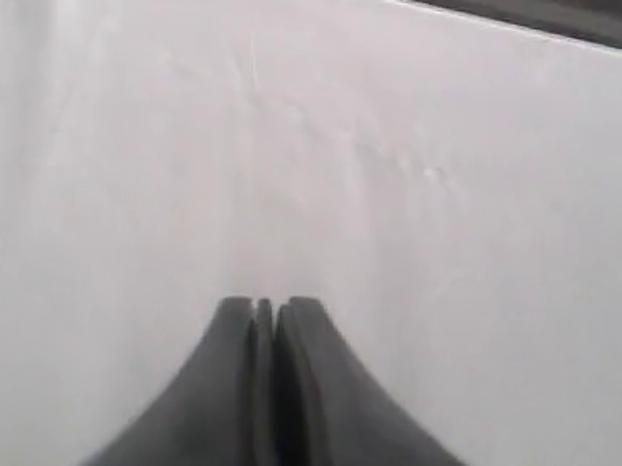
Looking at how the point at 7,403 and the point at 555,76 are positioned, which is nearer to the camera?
the point at 7,403

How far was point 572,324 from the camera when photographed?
0.853 metres

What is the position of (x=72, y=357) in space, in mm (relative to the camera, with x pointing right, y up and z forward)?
(-203, -106, 690)

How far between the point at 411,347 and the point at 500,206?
0.189 meters

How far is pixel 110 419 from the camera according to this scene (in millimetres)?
687

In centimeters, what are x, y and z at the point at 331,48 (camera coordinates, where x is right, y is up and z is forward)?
(2.2, 19.9, 85.6)

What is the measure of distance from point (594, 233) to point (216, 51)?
1.485ft

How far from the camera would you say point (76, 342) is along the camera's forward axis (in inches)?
27.35

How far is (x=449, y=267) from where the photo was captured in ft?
2.717

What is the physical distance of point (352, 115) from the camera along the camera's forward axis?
0.843m

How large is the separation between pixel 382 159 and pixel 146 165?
0.804ft

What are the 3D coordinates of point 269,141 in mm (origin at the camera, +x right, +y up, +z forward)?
(-42, 92, 806)

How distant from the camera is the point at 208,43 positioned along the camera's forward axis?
81.4 cm

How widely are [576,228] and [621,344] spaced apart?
12.7 cm

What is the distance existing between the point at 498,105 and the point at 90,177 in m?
0.454

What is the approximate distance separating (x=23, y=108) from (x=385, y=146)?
363mm

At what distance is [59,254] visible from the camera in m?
0.710

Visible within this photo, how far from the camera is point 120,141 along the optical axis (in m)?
0.757

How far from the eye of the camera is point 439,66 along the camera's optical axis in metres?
0.893
